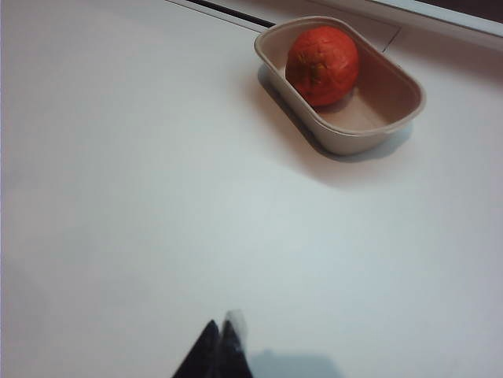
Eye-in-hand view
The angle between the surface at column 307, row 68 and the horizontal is 61°.
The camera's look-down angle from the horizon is 53°.
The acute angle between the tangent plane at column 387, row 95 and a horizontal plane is 74°.
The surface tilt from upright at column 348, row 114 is 90°.
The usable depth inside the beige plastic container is 5 cm.
